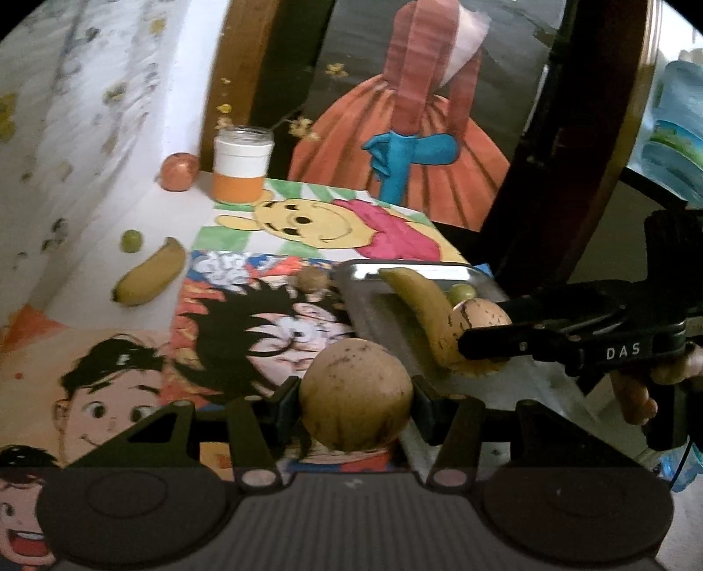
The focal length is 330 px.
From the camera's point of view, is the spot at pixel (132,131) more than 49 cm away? no
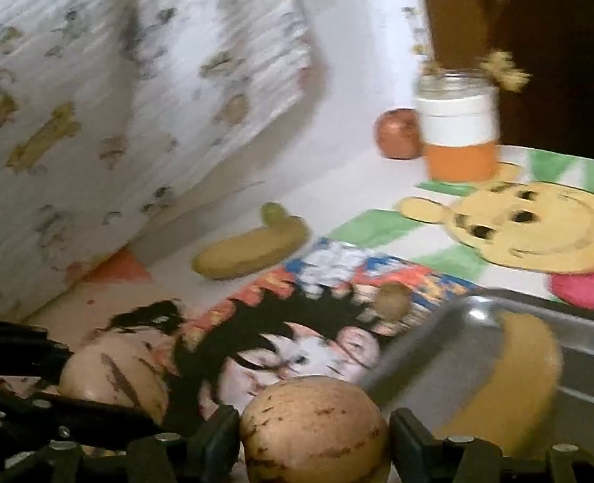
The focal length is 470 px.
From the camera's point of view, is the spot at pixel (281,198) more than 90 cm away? no
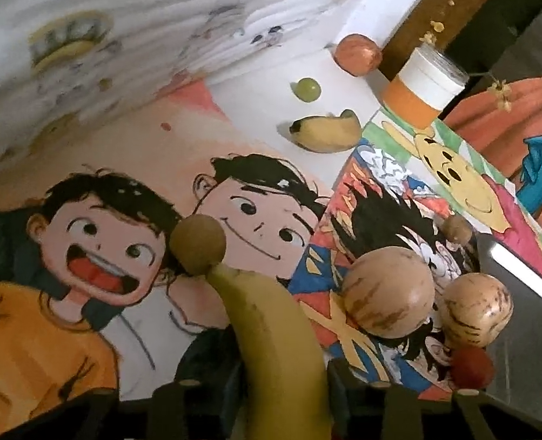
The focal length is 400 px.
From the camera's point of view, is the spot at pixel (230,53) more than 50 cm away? no
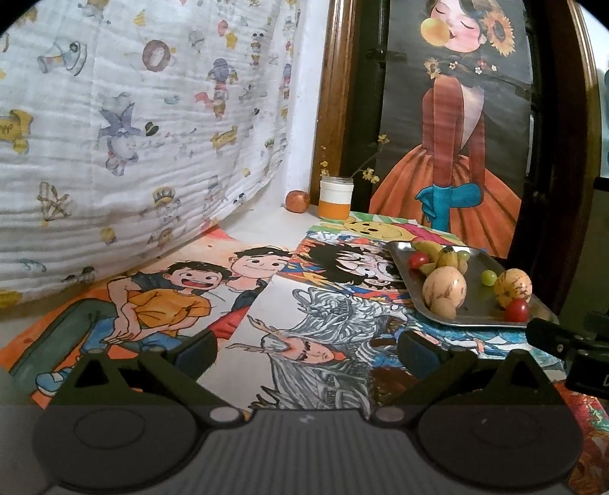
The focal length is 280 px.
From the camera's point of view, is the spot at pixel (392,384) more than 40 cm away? no
